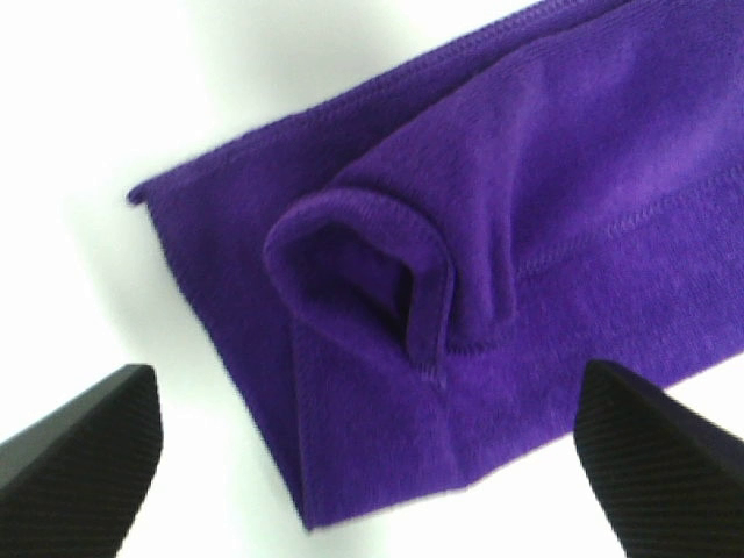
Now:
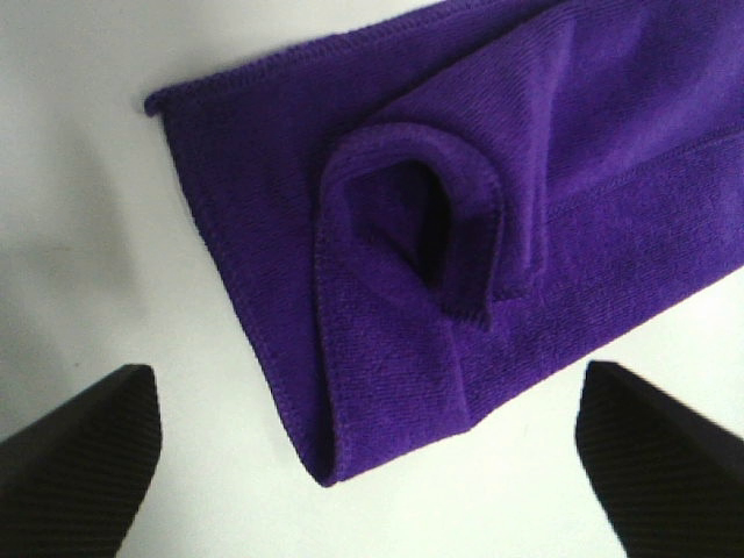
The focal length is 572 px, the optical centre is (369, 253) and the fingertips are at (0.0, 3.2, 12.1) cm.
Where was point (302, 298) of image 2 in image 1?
[283, 354]
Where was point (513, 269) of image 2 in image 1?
[477, 321]
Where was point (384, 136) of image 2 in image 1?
[311, 203]
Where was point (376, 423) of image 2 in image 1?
[346, 475]
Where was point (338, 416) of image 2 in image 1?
[308, 467]
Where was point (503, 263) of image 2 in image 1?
[465, 315]
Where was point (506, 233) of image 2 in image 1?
[457, 285]
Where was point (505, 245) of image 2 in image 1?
[459, 298]
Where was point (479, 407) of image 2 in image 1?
[476, 465]
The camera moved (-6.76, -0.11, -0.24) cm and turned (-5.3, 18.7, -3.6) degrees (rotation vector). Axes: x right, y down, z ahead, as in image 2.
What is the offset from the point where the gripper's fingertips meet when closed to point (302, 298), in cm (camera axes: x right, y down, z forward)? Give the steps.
Same point in image 1: (283, 354)
Lens distortion: small
With the camera's turn undone = (283, 354) rotated by (5.3, -18.7, 3.6) degrees = (71, 296)
Parallax in x = 71 - 302 = -231 px
Pixels from centre = 71 - 369 = -298 px
Depth = (focal length · move right - pixels from centre · move ahead) / parallax = (572 · (-6.76) - (-298) · (-0.24)) / (-231) = (-3866.72 - 71.52) / (-231) = -3938.24 / (-231) = 17.0 cm
Right of the camera = (x - centre x) · depth / focal length = (302 - 369) · 17.0 / 572 = -2.0 cm
Down from the camera = (y - centre y) · depth / focal length = (298 - 253) · 17.0 / 572 = 1.3 cm
Offset = (right, down, depth) - fingertips = (-2.0, 1.3, 17.0) - (0.0, 3.2, 12.1) = (-2.0, -1.9, 4.9) cm
Between the fingers? no
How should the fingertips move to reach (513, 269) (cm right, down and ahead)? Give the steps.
Same point in image 1: (477, 321)
Lens distortion: small
With the camera's turn undone = (477, 321) rotated by (5.3, -18.7, 3.6) degrees = (286, 268)
Parallax in x = 286 - 513 = -227 px
Pixels from centre = 286 - 369 = -83 px
Depth = (focal length · move right - pixels from centre · move ahead) / parallax = (572 · (-6.76) - (-83) · (-0.24)) / (-227) = (-3866.72 - 19.92) / (-227) = -3886.64 / (-227) = 17.1 cm
Right of the camera = (x - centre x) · depth / focal length = (513 - 369) · 17.1 / 572 = 4.3 cm
Down from the camera = (y - centre y) · depth / focal length = (269 - 253) · 17.1 / 572 = 0.5 cm
Offset = (right, down, depth) - fingertips = (4.3, 0.5, 17.1) - (0.0, 3.2, 12.1) = (4.3, -2.7, 5.0) cm
Between the fingers? no
